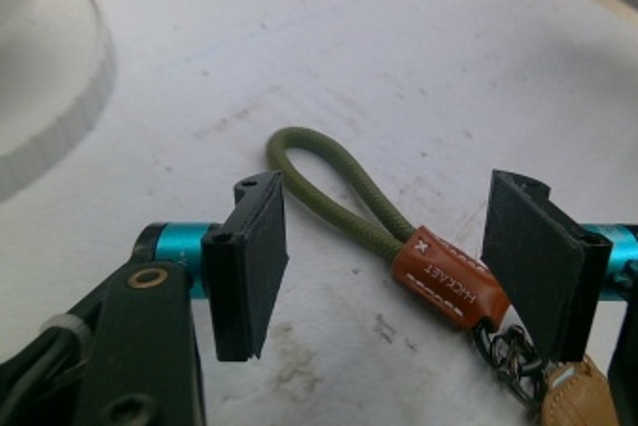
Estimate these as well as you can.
**How wide is the orange tag near (x=449, y=279), for grasping purposes? Round it. Reply in plain English.**
Best guess: 2 cm.

**In the real world, how long is the orange tag near (x=449, y=279)? Round it. Reply in plain English.**
Looks like 4 cm.

**What is the direct line distance between the tan tag near (x=576, y=404) and the orange tag near (x=449, y=279)? Round it. Reply in plain English.**
5 cm

